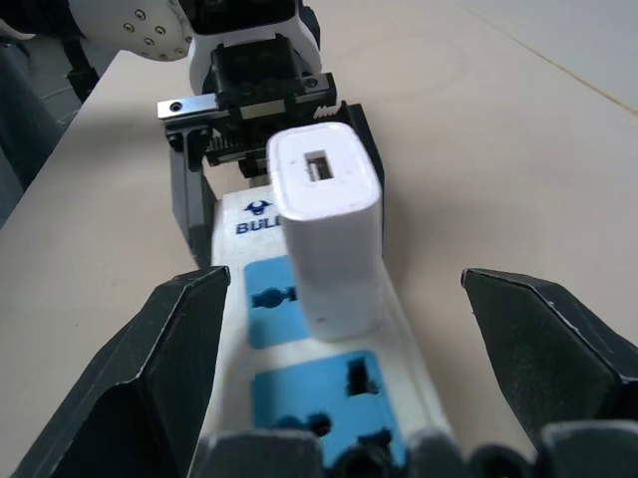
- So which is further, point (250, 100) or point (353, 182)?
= point (250, 100)
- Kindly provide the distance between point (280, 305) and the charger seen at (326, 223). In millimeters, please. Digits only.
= 43
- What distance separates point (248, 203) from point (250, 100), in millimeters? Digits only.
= 42
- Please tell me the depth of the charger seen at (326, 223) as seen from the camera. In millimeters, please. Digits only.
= 89
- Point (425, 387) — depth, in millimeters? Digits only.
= 100
